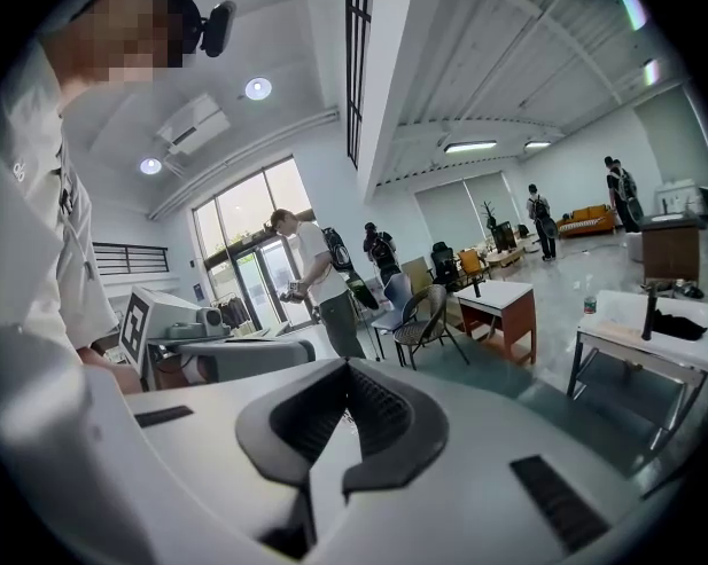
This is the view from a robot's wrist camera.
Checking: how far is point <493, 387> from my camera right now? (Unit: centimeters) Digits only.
92.2
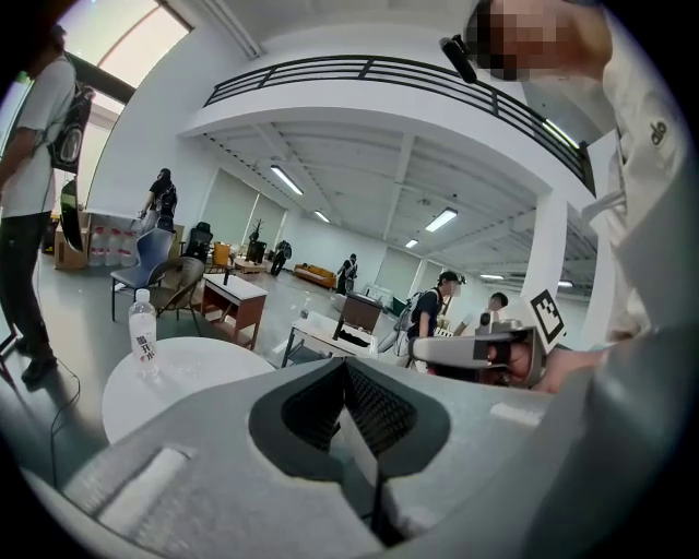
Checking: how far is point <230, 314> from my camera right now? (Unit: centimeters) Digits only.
156.6
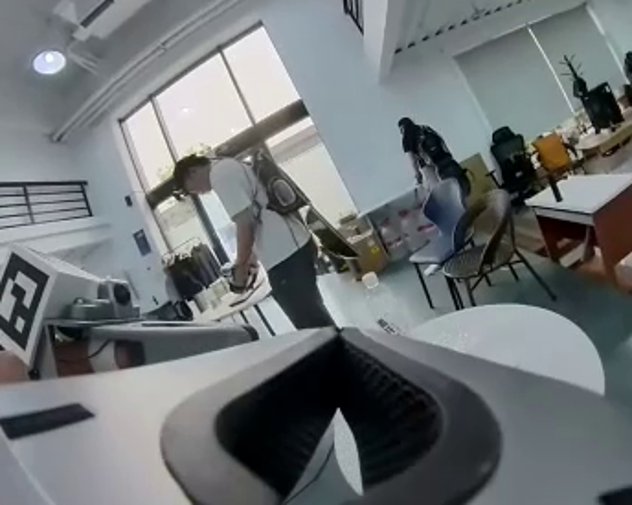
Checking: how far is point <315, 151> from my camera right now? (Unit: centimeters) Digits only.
427.6
